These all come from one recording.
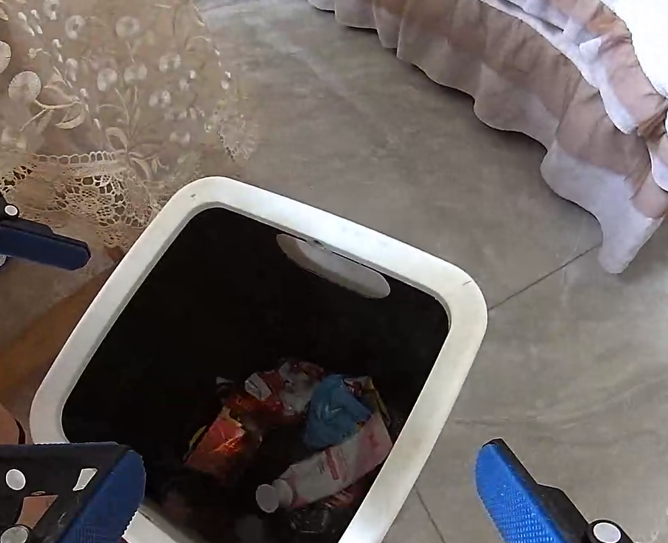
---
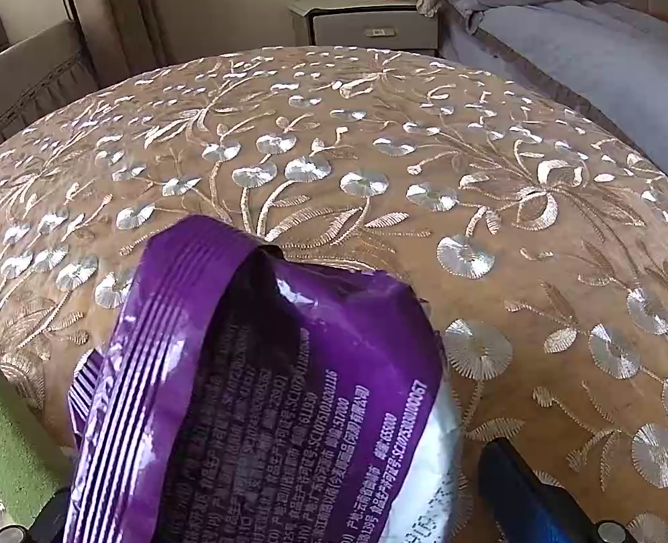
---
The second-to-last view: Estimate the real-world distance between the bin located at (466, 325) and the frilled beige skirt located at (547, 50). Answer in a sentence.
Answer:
A straight line from the bin located at (466, 325) to the frilled beige skirt located at (547, 50) would be 46.8 cm long.
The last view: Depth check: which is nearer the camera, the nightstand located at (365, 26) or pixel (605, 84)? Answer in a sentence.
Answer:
Of the nightstand located at (365, 26) and pixel (605, 84), the one in front from the camera's view is pixel (605, 84).
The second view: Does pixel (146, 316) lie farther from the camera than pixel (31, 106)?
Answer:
Nope.
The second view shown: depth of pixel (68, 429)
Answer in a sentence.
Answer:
From where the picture was taken, pixel (68, 429) is about 11.8 cm away.
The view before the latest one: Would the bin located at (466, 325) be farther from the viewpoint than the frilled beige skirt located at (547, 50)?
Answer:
Nope.
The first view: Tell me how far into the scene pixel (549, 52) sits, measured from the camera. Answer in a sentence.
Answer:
The depth of pixel (549, 52) is 43.9 cm.
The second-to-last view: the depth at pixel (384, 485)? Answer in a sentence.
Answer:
Pixel (384, 485) is at a depth of 15.9 cm.
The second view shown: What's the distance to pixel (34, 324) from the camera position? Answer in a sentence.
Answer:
The photo places pixel (34, 324) at a depth of 15.5 cm.
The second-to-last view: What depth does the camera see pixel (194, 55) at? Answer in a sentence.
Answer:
The camera sees pixel (194, 55) at a depth of 37.8 cm.
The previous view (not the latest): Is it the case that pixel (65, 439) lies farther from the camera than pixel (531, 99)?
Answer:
Nope.
